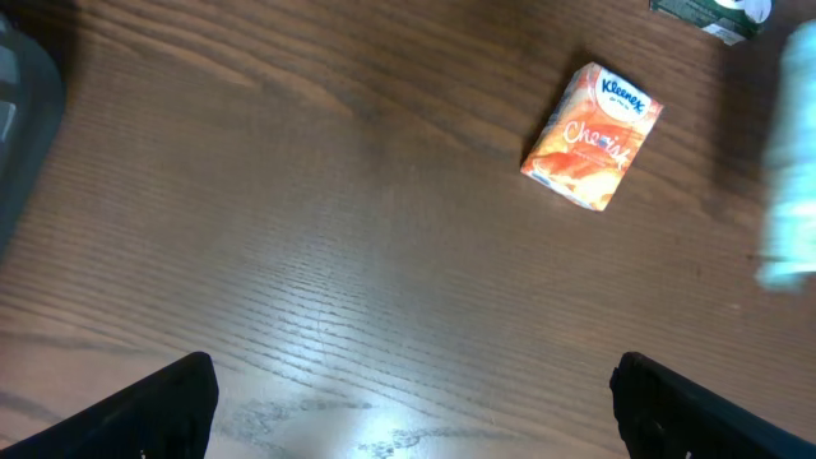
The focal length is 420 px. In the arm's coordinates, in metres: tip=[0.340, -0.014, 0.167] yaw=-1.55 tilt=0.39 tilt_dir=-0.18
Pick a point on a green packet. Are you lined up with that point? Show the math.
Green packet: pixel (732, 19)
Where the gripper would land: (386, 263)
Offset right in the image ≈ 0.208 m
Offset up in the image ≈ 0.153 m
Image right, in the arm's axes = (cos(yaw), sin(yaw)) = (cos(-1.55), sin(-1.55)) = (0.021, -1.000)
Image up, in the arm's axes = (-sin(yaw), cos(yaw)) = (1.000, 0.021)
Move = offset right × image right + offset up × image up = 0.208 × (0.021, -1.000) + 0.153 × (1.000, 0.021) = (0.157, -0.205) m
New position = tip + move = (0.340, -0.014) + (0.157, -0.205) = (0.497, -0.219) m
Distance to move = √(0.157² + (-0.205)²) = 0.258 m
Lined up (within 0.02 m)? 0.258 ≥ 0.02, so no
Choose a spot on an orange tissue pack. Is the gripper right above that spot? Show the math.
Orange tissue pack: pixel (604, 116)
Where the gripper would land: (386, 263)
Offset right in the image ≈ 0.126 m
Offset up in the image ≈ 0.091 m
Image right, in the arm's axes = (cos(yaw), sin(yaw)) = (cos(-1.55), sin(-1.55)) = (0.021, -1.000)
Image up, in the arm's axes = (-sin(yaw), cos(yaw)) = (1.000, 0.021)
Move = offset right × image right + offset up × image up = 0.126 × (0.021, -1.000) + 0.091 × (1.000, 0.021) = (0.094, -0.124) m
New position = tip + move = (0.340, -0.014) + (0.094, -0.124) = (0.434, -0.138) m
Distance to move = √(0.094² + (-0.124)²) = 0.156 m
Lined up (within 0.02 m)? 0.156 ≥ 0.02, so no
